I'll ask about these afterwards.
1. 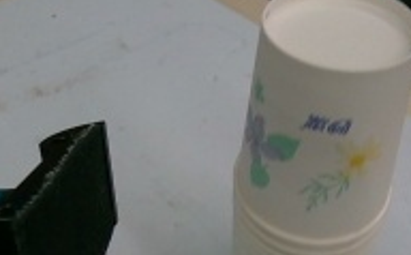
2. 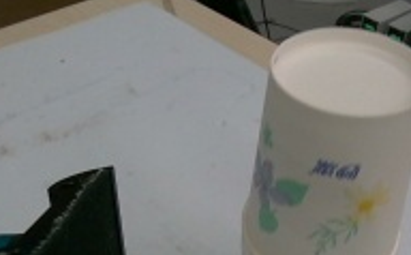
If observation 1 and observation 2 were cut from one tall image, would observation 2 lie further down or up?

up

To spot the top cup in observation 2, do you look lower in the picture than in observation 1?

yes

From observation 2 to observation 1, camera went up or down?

down

